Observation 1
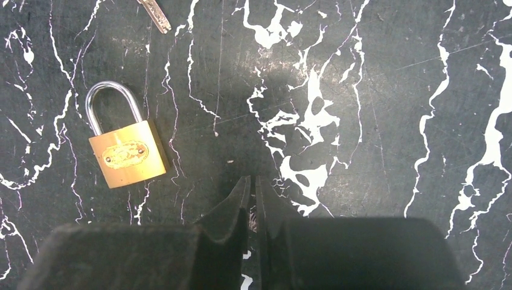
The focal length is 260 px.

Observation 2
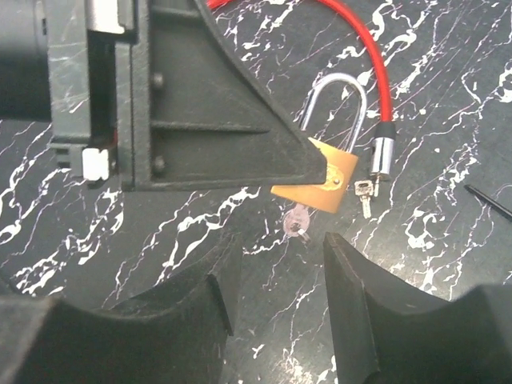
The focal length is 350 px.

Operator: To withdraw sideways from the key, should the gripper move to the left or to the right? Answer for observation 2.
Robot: left
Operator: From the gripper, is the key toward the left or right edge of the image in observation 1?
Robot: left
